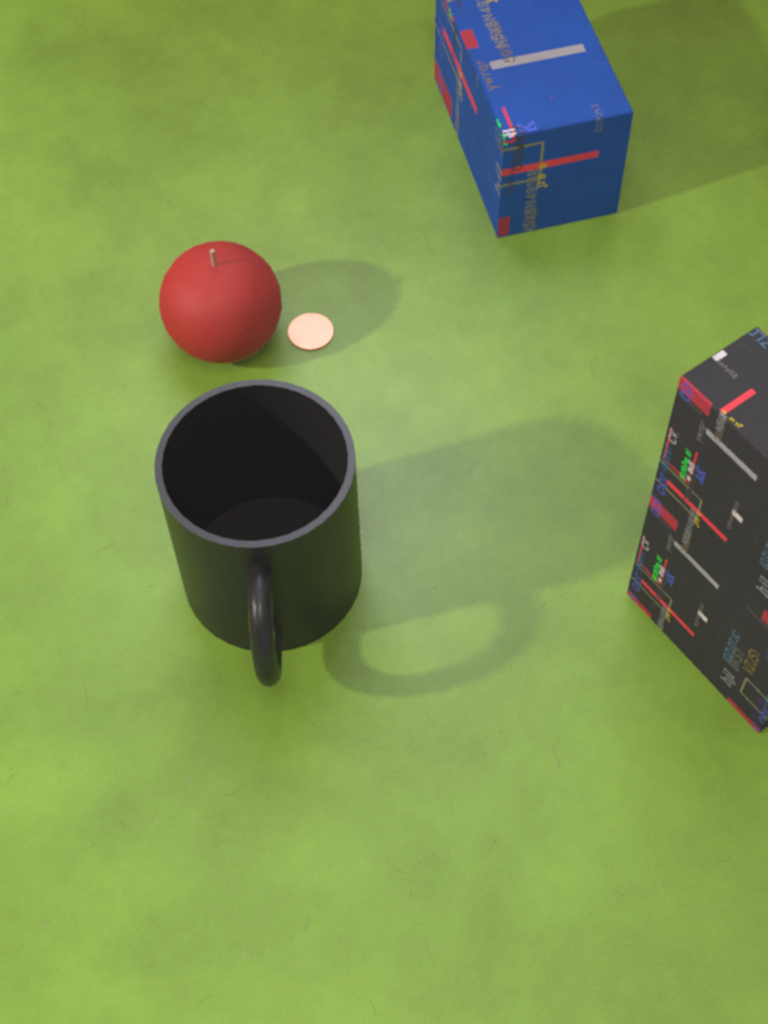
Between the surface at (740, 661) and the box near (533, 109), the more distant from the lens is the box near (533, 109).
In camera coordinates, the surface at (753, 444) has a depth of 54.1 cm.
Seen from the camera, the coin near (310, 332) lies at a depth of 77.9 cm.
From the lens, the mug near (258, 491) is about 71.9 cm away.
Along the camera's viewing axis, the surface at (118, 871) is 63.5 cm out.
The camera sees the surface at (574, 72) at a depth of 77.2 cm.
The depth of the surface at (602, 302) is 78.9 cm.
